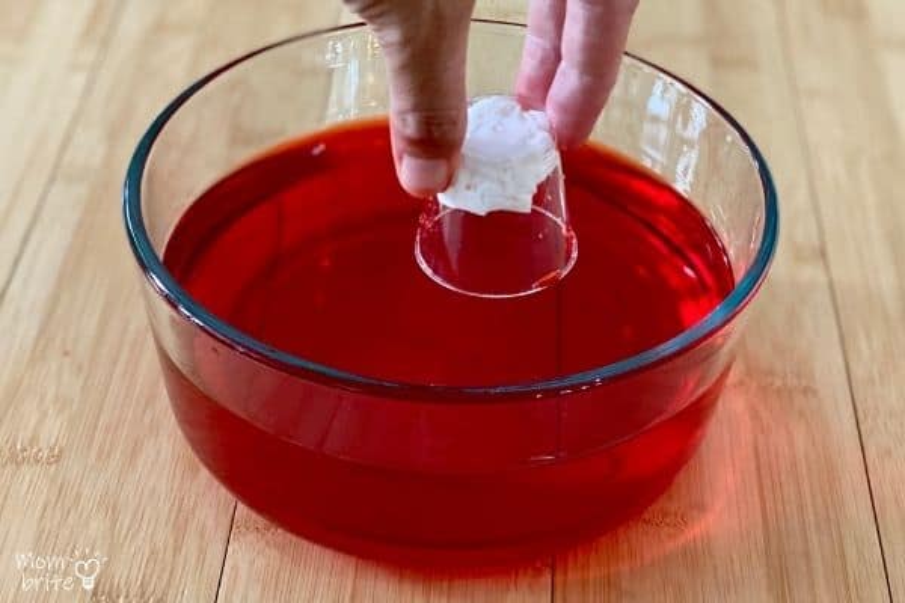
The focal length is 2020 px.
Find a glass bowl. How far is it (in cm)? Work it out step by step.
Location: (427, 428)
Endpoints: (147, 288), (726, 374)
Size in pixels = √((726 - 147)² + (374 - 288)²) = 585 px
True size ≈ 17.2 cm
Distance = focal length × true size / size in pixels = 2020 × 17.2 / 585 = 59.4 cm
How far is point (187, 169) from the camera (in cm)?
68.7
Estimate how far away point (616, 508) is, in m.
0.605
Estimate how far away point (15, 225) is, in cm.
71.9
